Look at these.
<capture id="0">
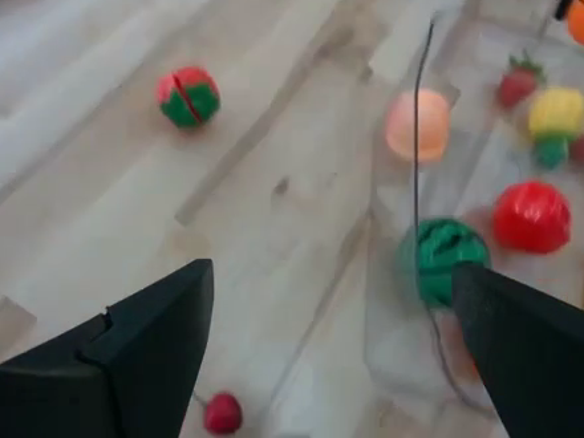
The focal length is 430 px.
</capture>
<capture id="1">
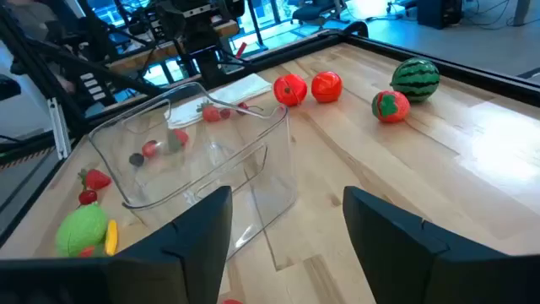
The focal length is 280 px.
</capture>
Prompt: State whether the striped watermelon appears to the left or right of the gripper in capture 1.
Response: right

